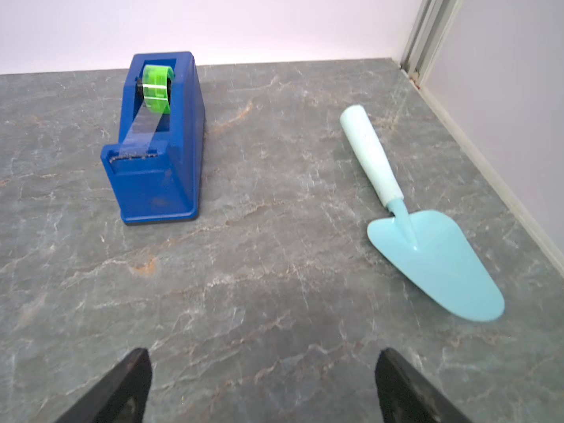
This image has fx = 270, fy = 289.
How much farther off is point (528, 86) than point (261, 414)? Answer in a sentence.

How much farther point (528, 86) is than point (261, 414) from the camera: 15.3 centimetres.

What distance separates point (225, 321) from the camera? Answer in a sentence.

Point (225, 321) lies at roughly 17.2 centimetres from the camera.

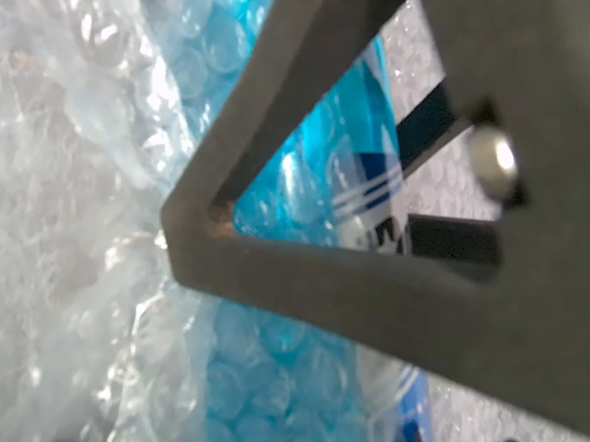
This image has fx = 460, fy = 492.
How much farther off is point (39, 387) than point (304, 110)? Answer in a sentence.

How much farther point (39, 387) is than point (304, 110) from the camera: 3.6 centimetres.

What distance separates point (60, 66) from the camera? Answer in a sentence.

Point (60, 66) lies at roughly 11.3 centimetres from the camera.

